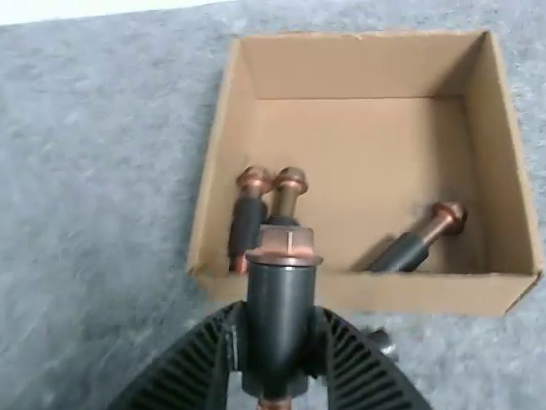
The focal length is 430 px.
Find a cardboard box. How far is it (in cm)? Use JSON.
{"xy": [397, 121], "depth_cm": 29.1}
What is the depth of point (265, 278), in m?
0.12
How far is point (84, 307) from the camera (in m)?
0.24
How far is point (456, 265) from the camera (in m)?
0.24
